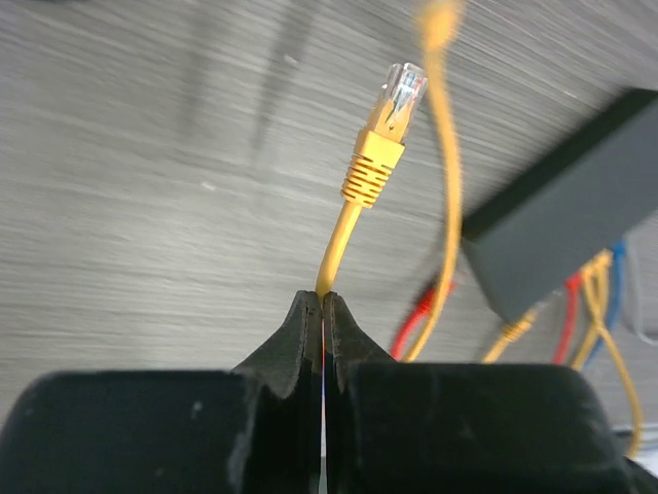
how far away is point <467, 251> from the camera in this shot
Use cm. 27.2 centimeters or so.
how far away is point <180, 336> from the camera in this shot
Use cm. 24.0 centimeters or so.
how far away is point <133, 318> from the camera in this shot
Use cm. 22.3 centimeters or so.
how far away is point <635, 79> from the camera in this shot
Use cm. 27.4 centimeters or so.
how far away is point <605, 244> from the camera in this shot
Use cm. 30.8 centimeters or so.
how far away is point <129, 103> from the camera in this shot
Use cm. 17.4 centimeters or so.
